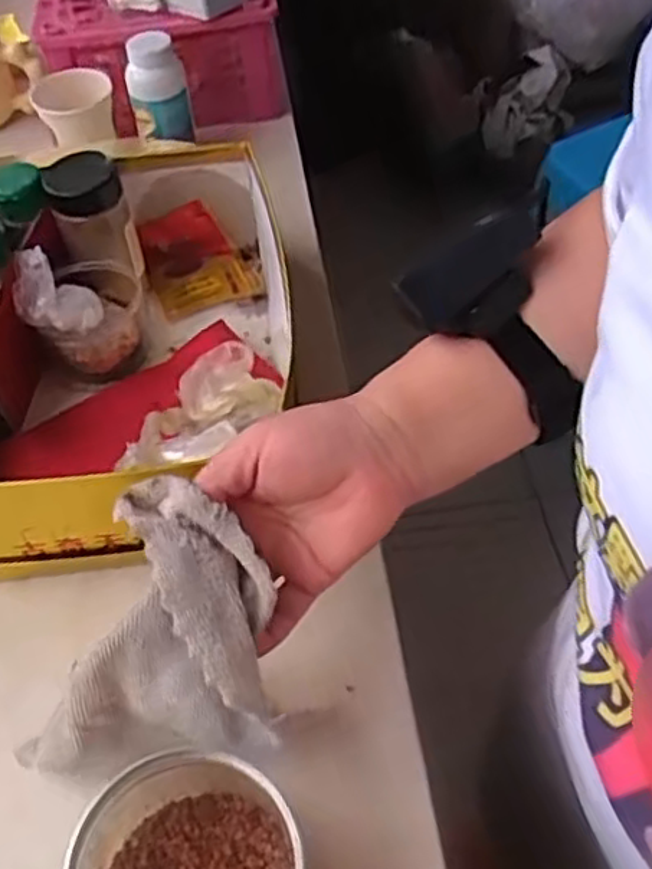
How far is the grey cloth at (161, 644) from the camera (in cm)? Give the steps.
Opposite edges: (148, 478), (148, 754)
Real size ≈ 13.8 cm
Apparent size = 754 − 478 = 276 px
Focal length ≈ 860 px
Depth = focal length × real size / apparent size = 860 × 13.8 / 276 = 43.0 cm
